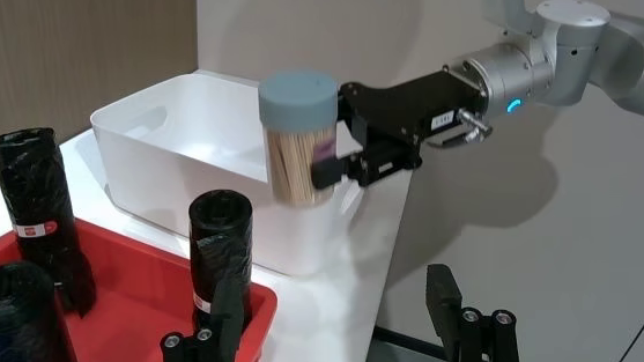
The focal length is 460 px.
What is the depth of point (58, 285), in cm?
37.4
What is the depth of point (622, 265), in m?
0.903
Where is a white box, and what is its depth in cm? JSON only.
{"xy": [183, 138], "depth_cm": 65.5}
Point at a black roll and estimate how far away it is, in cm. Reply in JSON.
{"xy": [27, 155], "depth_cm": 34.0}
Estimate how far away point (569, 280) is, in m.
0.949
